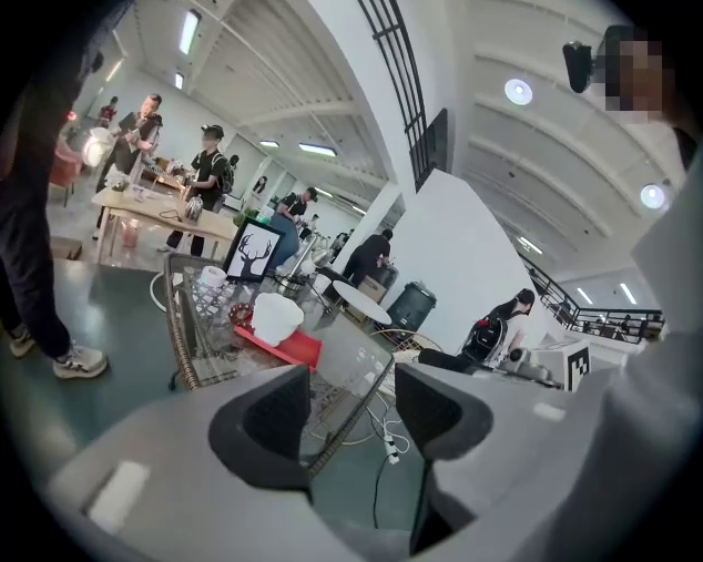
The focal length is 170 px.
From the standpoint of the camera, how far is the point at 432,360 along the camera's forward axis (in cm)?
18.8

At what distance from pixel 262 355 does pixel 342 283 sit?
967 millimetres

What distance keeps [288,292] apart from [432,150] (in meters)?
4.597

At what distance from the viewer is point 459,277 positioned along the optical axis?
2762mm

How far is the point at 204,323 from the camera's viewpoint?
27.6cm

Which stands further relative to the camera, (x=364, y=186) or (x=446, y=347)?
(x=364, y=186)

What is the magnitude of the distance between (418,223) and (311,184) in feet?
13.852

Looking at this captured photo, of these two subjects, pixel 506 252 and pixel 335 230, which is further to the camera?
pixel 335 230

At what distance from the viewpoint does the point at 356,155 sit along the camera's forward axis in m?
2.949

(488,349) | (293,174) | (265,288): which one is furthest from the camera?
(293,174)

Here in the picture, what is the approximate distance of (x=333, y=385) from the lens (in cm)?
34.7

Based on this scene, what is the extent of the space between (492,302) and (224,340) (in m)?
3.571

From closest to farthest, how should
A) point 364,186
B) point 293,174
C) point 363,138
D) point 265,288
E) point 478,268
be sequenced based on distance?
1. point 265,288
2. point 363,138
3. point 478,268
4. point 364,186
5. point 293,174

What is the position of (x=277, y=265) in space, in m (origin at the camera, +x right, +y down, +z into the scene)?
(-0.663, -0.140, 1.429)

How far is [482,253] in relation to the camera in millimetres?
2640

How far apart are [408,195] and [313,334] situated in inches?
140.85

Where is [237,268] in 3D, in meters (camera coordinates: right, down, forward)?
(-0.352, -0.038, 0.461)

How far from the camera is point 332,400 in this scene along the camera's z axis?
30.4 centimetres

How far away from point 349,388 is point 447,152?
5691mm

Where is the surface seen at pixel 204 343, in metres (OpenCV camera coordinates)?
(-0.273, 0.115, 0.241)

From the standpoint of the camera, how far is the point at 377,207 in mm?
2820

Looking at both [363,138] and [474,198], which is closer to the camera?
[363,138]

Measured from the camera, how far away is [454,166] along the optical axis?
390.5cm
